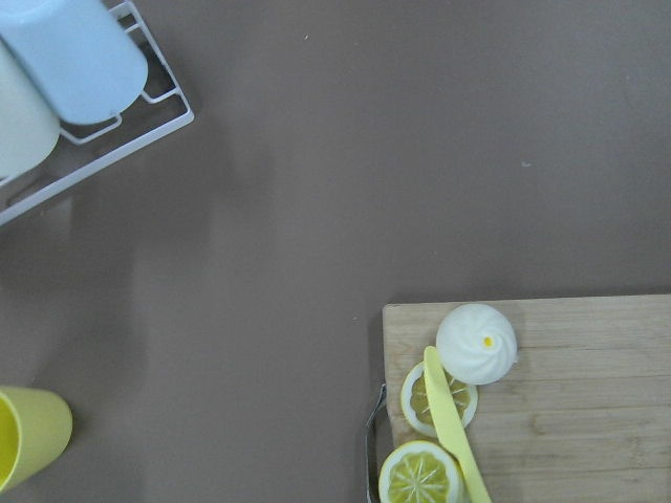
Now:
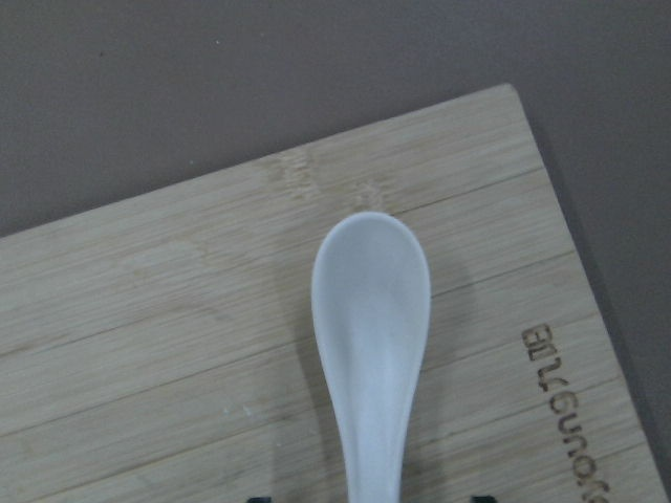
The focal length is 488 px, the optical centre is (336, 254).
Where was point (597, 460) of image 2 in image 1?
out of view
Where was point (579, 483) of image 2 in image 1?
out of view
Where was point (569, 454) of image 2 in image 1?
out of view
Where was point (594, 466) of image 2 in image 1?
out of view
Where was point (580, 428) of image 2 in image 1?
out of view
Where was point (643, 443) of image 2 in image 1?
out of view
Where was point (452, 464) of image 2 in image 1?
out of view
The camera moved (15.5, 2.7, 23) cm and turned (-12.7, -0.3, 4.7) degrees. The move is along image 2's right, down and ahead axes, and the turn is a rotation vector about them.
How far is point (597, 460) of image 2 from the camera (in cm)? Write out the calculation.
Match in image 1: out of view, so can't triangulate
Depth by eye ≈ 15.9 cm
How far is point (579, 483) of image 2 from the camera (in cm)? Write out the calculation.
Match in image 1: out of view, so can't triangulate
Depth by eye ≈ 15.8 cm
